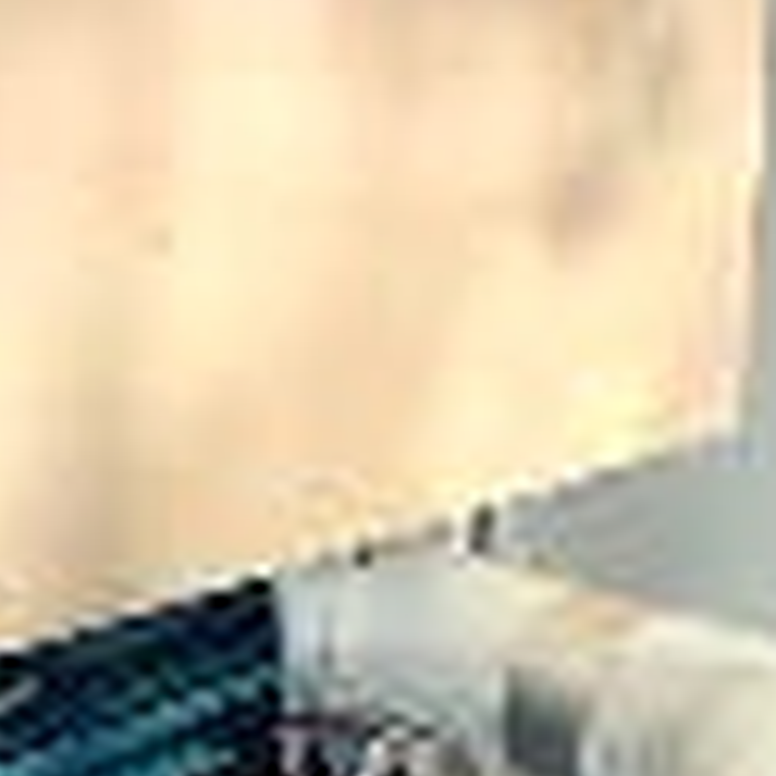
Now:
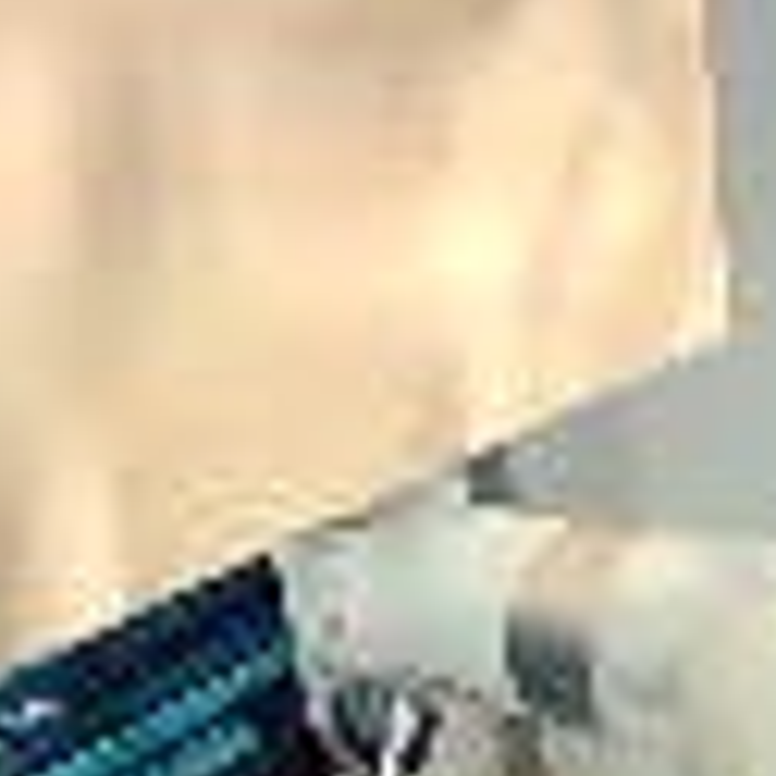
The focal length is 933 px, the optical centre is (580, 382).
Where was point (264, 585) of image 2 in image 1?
[258, 606]
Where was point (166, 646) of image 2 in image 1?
[151, 652]
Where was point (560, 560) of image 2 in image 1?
[562, 625]
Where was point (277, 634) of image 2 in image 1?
[263, 656]
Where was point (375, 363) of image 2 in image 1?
[400, 407]
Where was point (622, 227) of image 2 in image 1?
[657, 312]
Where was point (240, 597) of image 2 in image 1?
[232, 615]
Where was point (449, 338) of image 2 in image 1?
[478, 396]
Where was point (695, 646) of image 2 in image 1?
[687, 730]
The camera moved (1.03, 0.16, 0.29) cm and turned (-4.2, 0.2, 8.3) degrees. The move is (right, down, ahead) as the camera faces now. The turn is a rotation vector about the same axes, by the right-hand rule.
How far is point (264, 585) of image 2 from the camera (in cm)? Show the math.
In image 1: (258, 606)
Lens distortion: too large to triangulate
Depth by eye ~ 44.2 cm
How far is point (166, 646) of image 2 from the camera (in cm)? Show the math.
In image 1: (151, 652)
Lens distortion: too large to triangulate
Depth by eye ~ 40.0 cm
